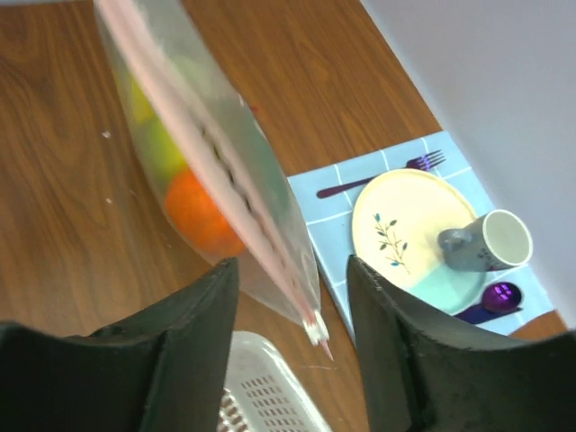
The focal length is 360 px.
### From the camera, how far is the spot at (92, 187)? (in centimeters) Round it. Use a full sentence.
Seen from the camera, the spot at (92, 187) lies at a depth of 40 cm.

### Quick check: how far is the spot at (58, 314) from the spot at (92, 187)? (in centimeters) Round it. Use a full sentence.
The spot at (58, 314) and the spot at (92, 187) are 14 cm apart.

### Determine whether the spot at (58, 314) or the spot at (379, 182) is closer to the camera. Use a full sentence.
Of the spot at (58, 314) and the spot at (379, 182), the one in front from the camera's view is the spot at (58, 314).

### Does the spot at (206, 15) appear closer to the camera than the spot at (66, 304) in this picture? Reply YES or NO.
NO

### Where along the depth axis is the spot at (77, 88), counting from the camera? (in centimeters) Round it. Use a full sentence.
The spot at (77, 88) has a depth from the camera of 44 cm.

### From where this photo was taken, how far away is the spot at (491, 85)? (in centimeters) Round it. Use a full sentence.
From the lens, the spot at (491, 85) is about 50 cm away.

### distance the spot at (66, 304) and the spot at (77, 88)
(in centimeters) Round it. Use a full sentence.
Between the spot at (66, 304) and the spot at (77, 88), the distance is 27 cm.

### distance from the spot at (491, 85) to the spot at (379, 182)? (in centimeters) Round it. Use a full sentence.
The 3D distance between the spot at (491, 85) and the spot at (379, 182) comes to 21 cm.

